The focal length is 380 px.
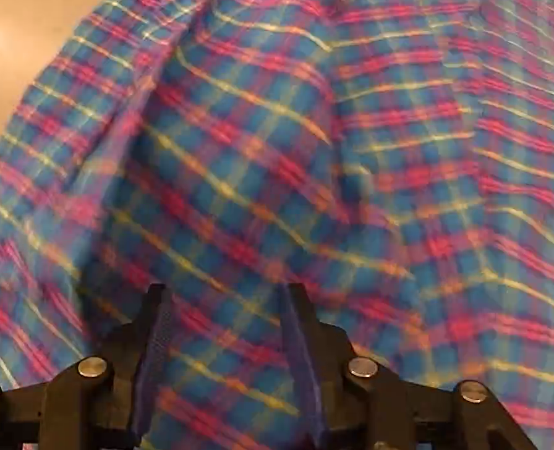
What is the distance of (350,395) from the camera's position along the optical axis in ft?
0.248

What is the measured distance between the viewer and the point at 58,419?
5.7 cm

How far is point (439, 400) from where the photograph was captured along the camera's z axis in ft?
0.246

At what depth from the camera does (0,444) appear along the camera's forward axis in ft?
0.173

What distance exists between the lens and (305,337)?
0.095 meters
